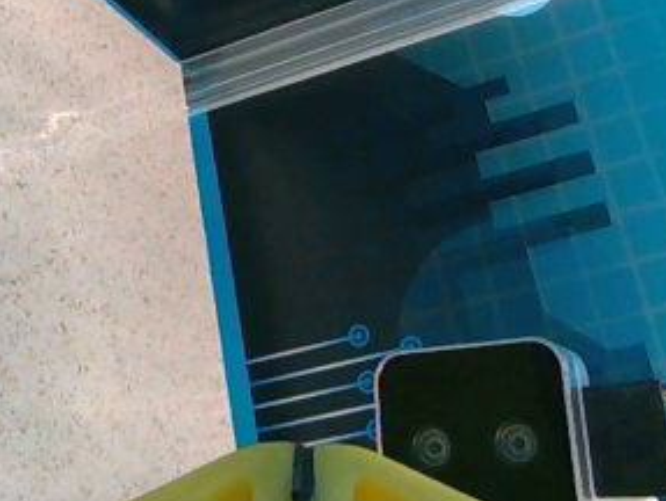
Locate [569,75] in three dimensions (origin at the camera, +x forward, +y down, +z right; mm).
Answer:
(728, -142, 191)

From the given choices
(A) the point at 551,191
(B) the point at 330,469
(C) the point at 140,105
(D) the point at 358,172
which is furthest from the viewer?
(D) the point at 358,172

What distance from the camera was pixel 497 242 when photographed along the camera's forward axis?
0.718 m

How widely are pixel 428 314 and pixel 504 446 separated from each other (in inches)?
21.03

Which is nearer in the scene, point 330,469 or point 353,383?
point 330,469

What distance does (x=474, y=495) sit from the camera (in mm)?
190

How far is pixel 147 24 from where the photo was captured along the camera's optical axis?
74.0 centimetres

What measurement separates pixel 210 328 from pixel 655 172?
0.356 meters

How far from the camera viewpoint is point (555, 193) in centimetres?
71.1

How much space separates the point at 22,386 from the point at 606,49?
518 millimetres

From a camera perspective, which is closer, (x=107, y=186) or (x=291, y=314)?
(x=107, y=186)

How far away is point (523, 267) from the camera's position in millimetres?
707

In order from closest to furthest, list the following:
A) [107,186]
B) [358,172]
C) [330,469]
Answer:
1. [330,469]
2. [107,186]
3. [358,172]

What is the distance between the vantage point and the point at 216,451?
25.16 inches

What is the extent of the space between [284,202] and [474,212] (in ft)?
0.540

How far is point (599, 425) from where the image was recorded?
0.187m

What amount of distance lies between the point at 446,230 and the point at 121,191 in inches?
10.56

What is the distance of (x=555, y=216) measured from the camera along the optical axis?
0.707m

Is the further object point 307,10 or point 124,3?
point 307,10

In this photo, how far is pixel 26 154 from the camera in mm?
498

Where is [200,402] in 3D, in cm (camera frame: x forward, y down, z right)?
(63.3, 10.4, -9.2)

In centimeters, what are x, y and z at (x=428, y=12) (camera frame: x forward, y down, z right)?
(75.3, -20.1, 8.0)

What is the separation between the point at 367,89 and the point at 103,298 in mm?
338
